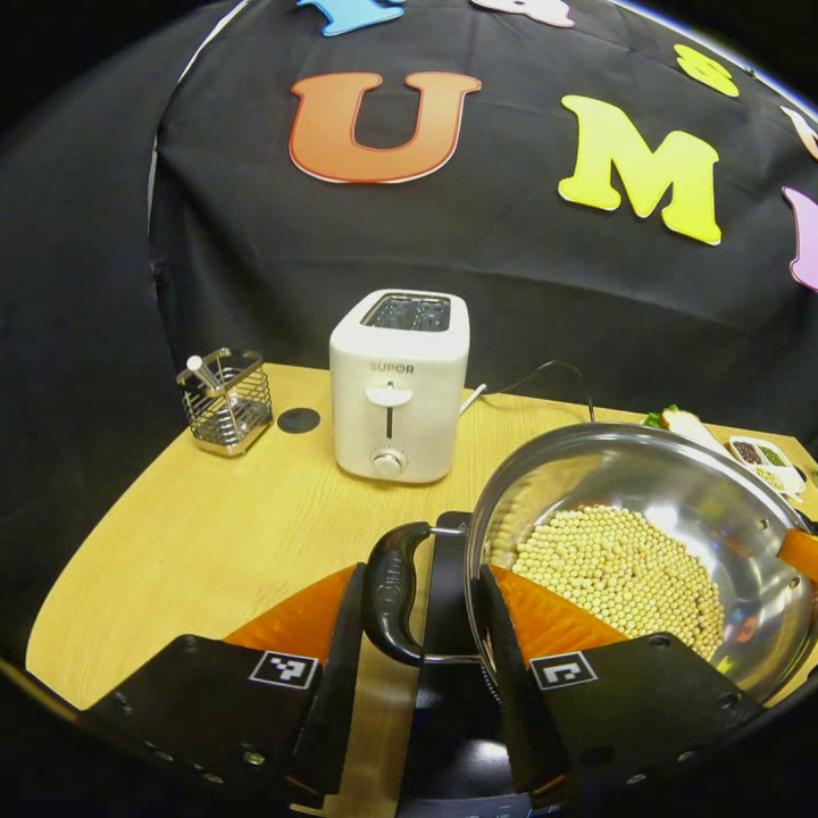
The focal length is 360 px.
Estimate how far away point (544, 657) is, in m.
0.07
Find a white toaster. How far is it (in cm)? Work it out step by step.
Location: (399, 339)
Edge pixels: (332, 386), (462, 386)
Size in pixels = 462 - 332 = 130 px
True size ≈ 11.0 cm
Depth = focal length × true size / size in pixels = 360 × 11.0 / 130 = 30.5 cm
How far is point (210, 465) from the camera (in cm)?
33.2
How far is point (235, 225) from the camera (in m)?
0.46
